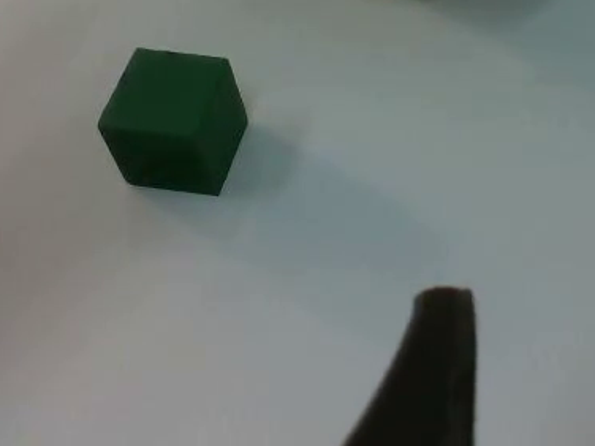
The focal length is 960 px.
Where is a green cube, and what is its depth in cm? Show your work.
Pixel: (173, 122)
Edges: (103, 112), (244, 129)
Size in the image = √((244 - 103)² + (129 - 112)²) = 142 px
Real size ≈ 7.1 cm
Depth = focal length × real size / size in the image = 960 × 7.1 / 142 = 48.0 cm
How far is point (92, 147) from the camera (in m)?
0.500
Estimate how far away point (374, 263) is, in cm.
44.5
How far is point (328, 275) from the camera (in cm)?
44.2
